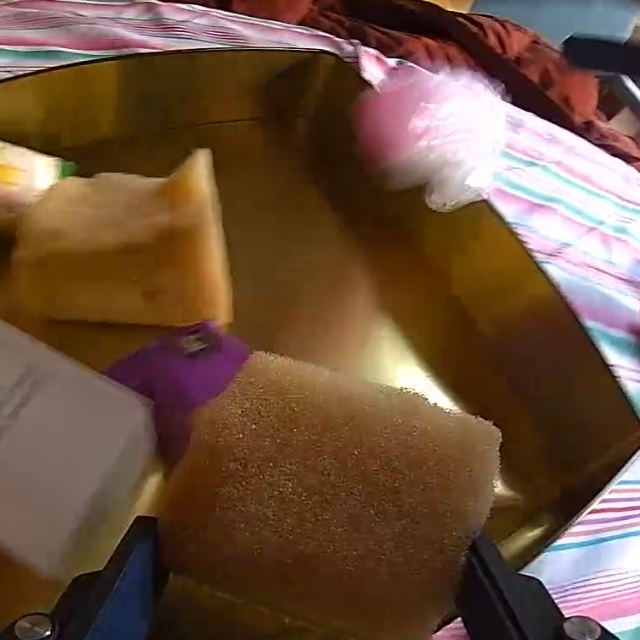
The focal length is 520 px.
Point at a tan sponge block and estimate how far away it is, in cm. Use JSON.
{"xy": [330, 497], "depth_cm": 10.7}
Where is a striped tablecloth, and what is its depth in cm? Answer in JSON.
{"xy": [613, 539], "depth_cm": 20.6}
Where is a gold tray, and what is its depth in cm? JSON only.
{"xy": [562, 336], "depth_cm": 20.2}
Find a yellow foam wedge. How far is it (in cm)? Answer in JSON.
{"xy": [131, 252], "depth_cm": 16.3}
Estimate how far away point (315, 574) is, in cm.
10.0
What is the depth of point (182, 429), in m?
0.149
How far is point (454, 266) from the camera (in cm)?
24.7
